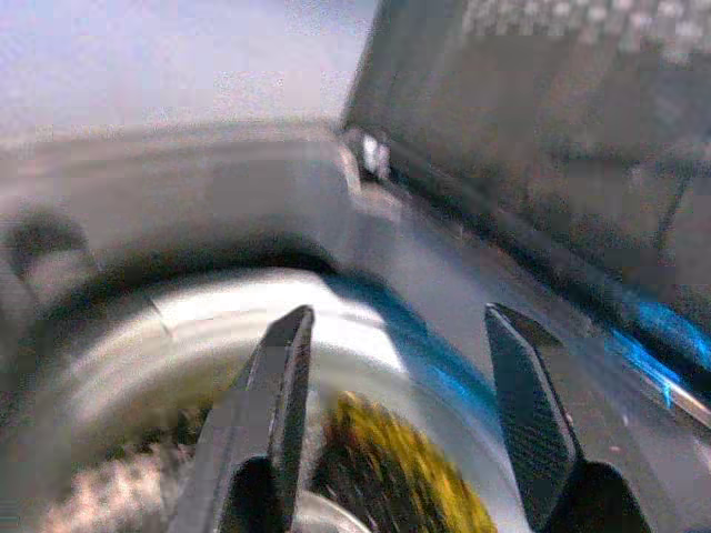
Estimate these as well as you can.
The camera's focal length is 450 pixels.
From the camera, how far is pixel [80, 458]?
29.2 cm.
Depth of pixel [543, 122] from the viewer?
27.0 cm.
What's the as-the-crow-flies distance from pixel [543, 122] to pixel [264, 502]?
26.6 cm.
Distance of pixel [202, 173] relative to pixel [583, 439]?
29.4 cm.
